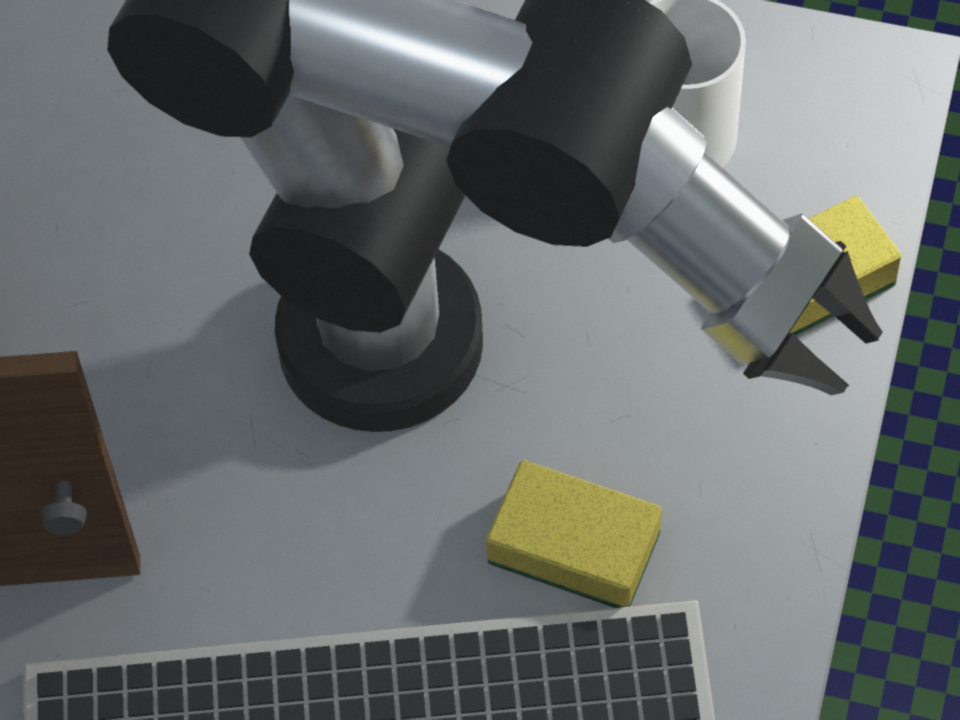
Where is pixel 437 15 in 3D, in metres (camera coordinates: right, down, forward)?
(-0.024, -0.196, 1.563)

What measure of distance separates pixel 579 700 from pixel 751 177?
423 mm

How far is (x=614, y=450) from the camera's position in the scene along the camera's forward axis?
72.21 inches

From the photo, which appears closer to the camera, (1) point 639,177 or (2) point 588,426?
(1) point 639,177

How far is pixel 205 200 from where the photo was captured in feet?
6.379

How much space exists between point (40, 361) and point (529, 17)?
0.343 meters

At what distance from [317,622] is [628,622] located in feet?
0.661

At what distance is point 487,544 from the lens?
1.769m

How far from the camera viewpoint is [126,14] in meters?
1.544

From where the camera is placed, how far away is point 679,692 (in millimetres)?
1730

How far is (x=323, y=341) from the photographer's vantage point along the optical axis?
1836mm

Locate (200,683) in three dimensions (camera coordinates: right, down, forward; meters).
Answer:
(-0.177, 0.205, 1.743)

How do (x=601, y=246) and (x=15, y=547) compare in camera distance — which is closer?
(x=15, y=547)

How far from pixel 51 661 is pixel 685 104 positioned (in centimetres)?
56.1

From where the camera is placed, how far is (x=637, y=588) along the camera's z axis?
5.841 feet

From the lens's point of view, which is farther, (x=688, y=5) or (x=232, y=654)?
(x=688, y=5)

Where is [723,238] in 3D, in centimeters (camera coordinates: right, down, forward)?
(14.1, -7.0, 158.7)

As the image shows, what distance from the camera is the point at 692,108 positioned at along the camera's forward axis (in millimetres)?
1862

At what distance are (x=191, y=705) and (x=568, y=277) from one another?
0.405m

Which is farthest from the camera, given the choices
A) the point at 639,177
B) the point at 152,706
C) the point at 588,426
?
the point at 588,426

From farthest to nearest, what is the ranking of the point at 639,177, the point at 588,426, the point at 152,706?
the point at 588,426, the point at 152,706, the point at 639,177

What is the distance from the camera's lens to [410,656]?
5.725 feet

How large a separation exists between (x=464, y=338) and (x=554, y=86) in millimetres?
335
